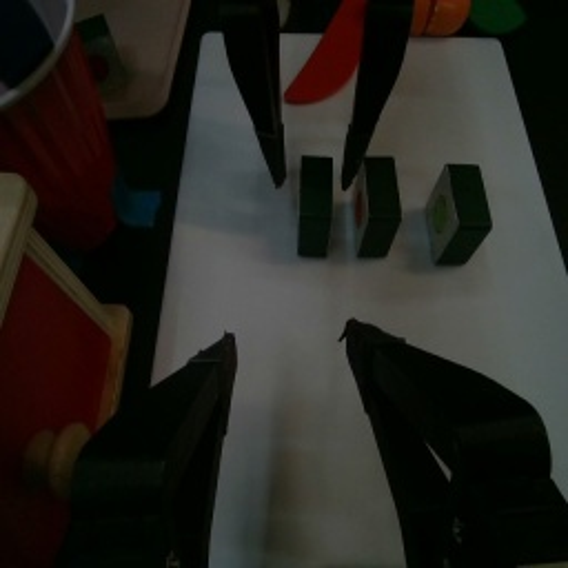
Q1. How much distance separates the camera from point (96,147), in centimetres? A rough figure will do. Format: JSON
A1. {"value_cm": 18}

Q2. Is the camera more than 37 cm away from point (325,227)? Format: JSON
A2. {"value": false}

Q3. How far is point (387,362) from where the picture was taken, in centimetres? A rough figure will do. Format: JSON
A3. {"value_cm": 11}

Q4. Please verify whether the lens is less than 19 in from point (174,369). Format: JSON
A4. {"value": true}

